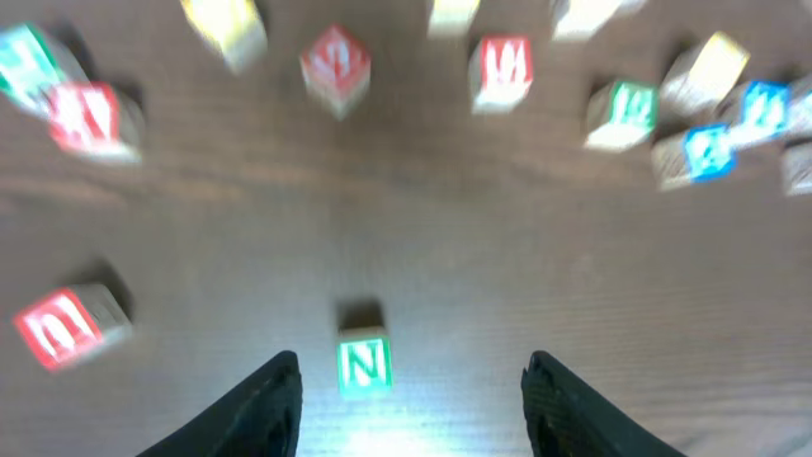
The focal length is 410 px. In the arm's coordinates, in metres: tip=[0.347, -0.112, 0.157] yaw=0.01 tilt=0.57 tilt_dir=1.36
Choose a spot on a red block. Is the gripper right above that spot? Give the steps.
Red block: pixel (64, 326)
Where the gripper would land: (369, 307)
Offset right in the image ≈ -0.157 m
Offset up in the image ≈ -0.007 m
Image right, in the arm's axes = (cos(yaw), sin(yaw)) = (cos(0.01), sin(0.01)) = (1.000, 0.010)
Image up, in the arm's axes = (-sin(yaw), cos(yaw)) = (-0.010, 1.000)
Move = offset right * image right + offset up * image up = -0.157 * (1.000, 0.010) + (-0.007) * (-0.010, 1.000) = (-0.157, -0.009) m
Target = tip + move = (0.347, -0.112) + (-0.157, -0.009) = (0.190, -0.121) m
Length of the move = sqrt((-0.157)^2 + (-0.009)^2) = 0.157 m
Lined up (within 0.02 m)? 0.157 >= 0.02, so no
